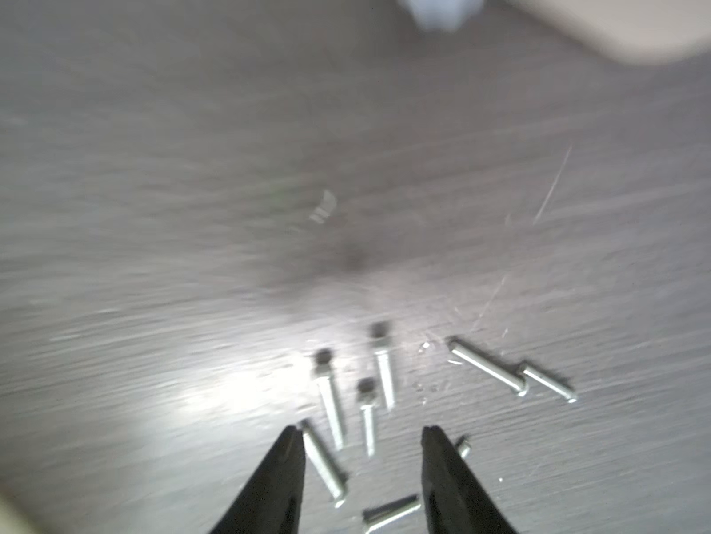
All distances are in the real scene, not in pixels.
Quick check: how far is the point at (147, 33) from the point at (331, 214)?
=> Roughly 0.074 m.
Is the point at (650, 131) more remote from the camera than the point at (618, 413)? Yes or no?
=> no
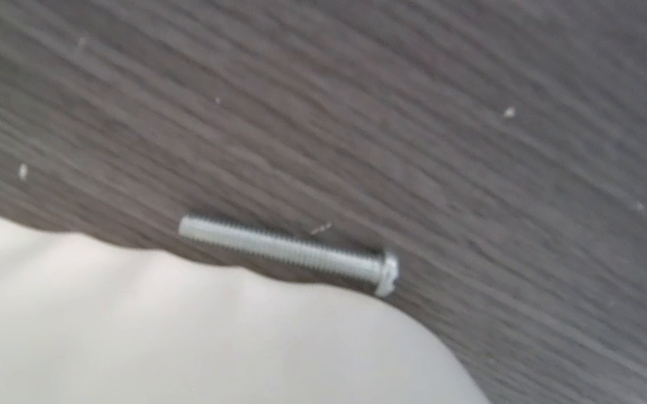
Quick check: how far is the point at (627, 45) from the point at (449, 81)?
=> Roughly 0.030 m.
